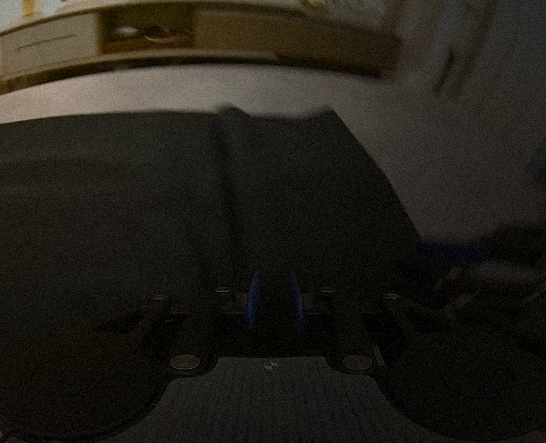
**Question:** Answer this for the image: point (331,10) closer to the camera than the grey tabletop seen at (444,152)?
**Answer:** no

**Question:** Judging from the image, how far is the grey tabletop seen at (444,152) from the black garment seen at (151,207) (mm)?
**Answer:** about 401 mm

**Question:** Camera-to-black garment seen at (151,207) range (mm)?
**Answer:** about 211 mm

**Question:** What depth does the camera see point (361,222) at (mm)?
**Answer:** about 233 mm

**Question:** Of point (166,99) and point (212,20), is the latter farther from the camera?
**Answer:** yes

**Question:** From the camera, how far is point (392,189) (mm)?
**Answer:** about 266 mm

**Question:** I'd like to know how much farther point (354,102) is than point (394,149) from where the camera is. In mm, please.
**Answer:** about 68 mm

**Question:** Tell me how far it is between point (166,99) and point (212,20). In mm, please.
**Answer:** about 1098 mm

